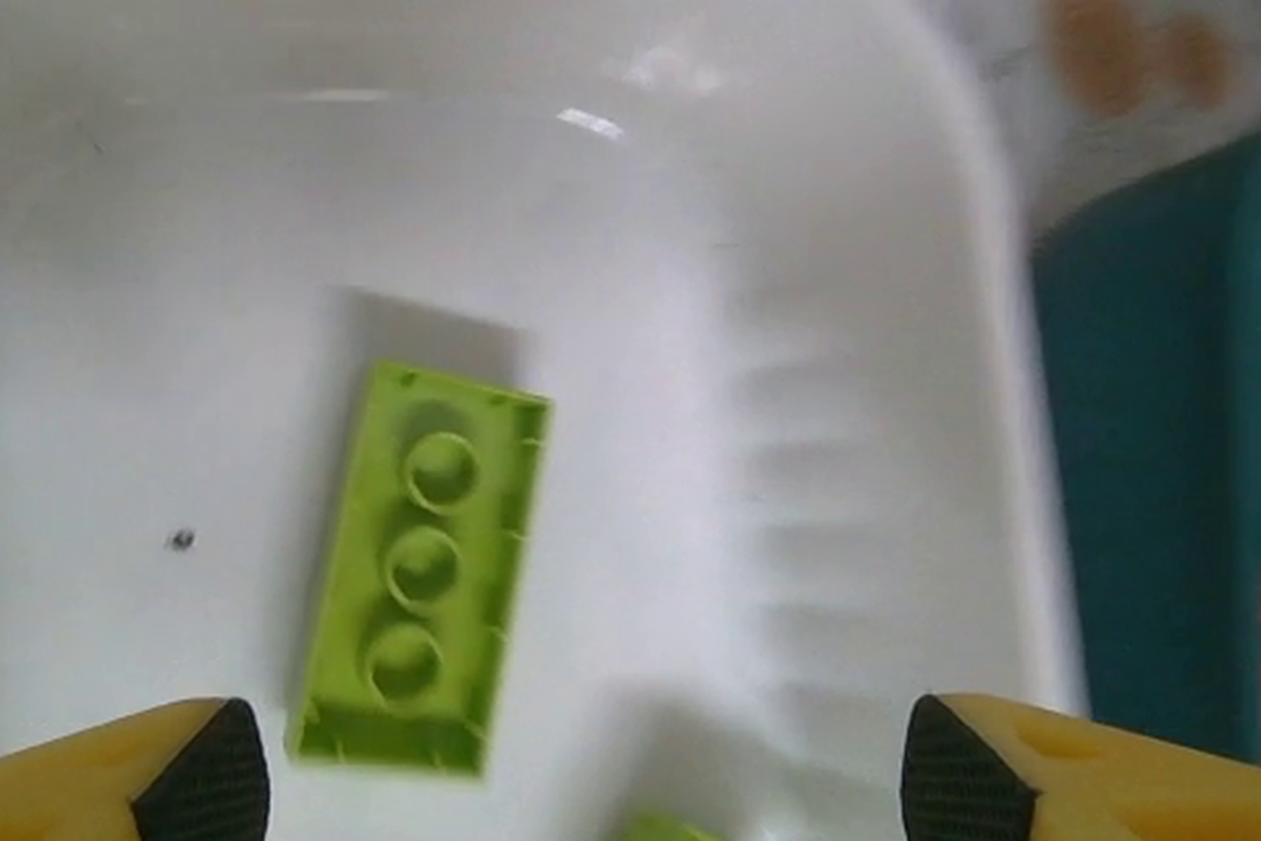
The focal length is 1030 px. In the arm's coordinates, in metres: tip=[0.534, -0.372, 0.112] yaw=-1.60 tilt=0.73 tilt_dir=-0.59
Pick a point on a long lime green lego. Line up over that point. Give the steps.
Long lime green lego: at (420, 567)
Where the gripper would land: (370, 652)
Offset right in the picture: about 0.008 m
Offset up in the picture: about 0.013 m
Picture right, in the arm's axes = (cos(yaw), sin(yaw)) = (cos(-1.60), sin(-1.60)) = (-0.029, -1.000)
Picture up, in the arm's axes = (-sin(yaw), cos(yaw)) = (1.000, -0.029)
Move = offset right * picture right + offset up * picture up = 0.008 * (-0.029, -1.000) + 0.013 * (1.000, -0.029) = (0.013, -0.008) m
Target = tip + move = (0.534, -0.372) + (0.013, -0.008) = (0.547, -0.380) m
Distance to move = sqrt(0.013^2 + (-0.008)^2) = 0.015 m
Lined up to begin with (within 0.02 m)? 0.015 < 0.02, so yes
